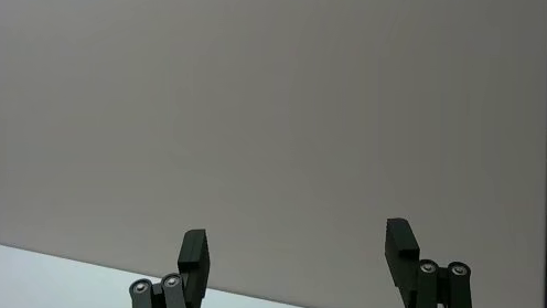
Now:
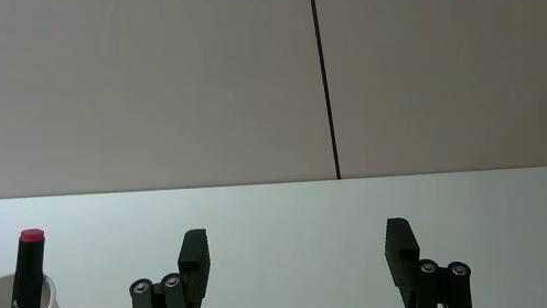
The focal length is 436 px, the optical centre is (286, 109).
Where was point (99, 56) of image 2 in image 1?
[273, 147]
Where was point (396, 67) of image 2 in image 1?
out of view
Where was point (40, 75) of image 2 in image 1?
[207, 156]
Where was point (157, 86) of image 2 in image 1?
[329, 190]
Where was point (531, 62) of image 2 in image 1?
out of view
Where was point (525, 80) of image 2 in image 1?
out of view
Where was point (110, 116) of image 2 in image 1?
[269, 212]
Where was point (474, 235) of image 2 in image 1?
out of view
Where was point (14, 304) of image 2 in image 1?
out of view
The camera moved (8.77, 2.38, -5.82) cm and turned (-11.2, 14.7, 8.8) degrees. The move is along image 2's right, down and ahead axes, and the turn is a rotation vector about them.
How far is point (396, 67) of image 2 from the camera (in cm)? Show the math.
Same point in image 1: out of view, so can't triangulate
Estimated depth ≈ 47.1 cm
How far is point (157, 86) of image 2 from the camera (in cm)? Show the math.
Same point in image 1: (329, 190)
Lens distortion: small
With the camera's turn undone = (329, 190) rotated by (11.2, -14.7, -8.8) degrees = (222, 105)
Shift in x = 222 − 157 = 65 px
Pixels from centre = 222 − 286 = -64 px
Depth = (focal length × move right − pixels from centre × move ahead) ÷ shift = (436 × 8.77 − (-64) × (-5.82)) ÷ 65 = (3823.72 − 372.48) ÷ 65 = 3451.24 ÷ 65 = 53.1 cm
